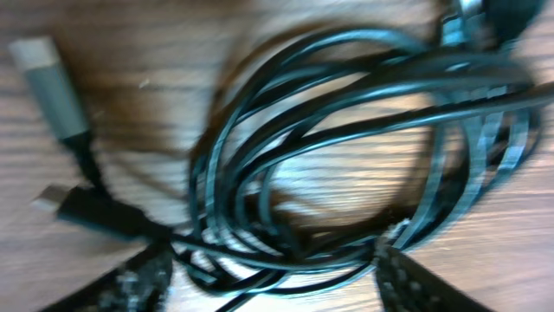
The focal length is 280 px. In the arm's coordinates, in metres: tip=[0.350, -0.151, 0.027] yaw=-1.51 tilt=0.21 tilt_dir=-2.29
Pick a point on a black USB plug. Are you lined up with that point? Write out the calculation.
Black USB plug: pixel (85, 208)
Where the gripper would land: (265, 198)
Error right in the image ≈ -0.064 m
Error up in the image ≈ 0.011 m (measured parallel to the ground, though from here the point appears below the landing spot)
Image right, in the arm's axes = (cos(yaw), sin(yaw)) = (cos(-1.51), sin(-1.51)) = (0.061, -0.998)
Image up, in the arm's axes = (-sin(yaw), cos(yaw)) = (0.998, 0.061)
Move = error right × image right + error up × image up = -0.064 × (0.061, -0.998) + 0.011 × (0.998, 0.061) = (0.007, 0.065) m
New position = tip + move = (0.350, -0.151) + (0.007, 0.065) = (0.357, -0.086) m
Length of the move = √(0.007² + 0.065²) = 0.065 m
Lined up (within 0.02 m)? 0.065 ≥ 0.02, so no
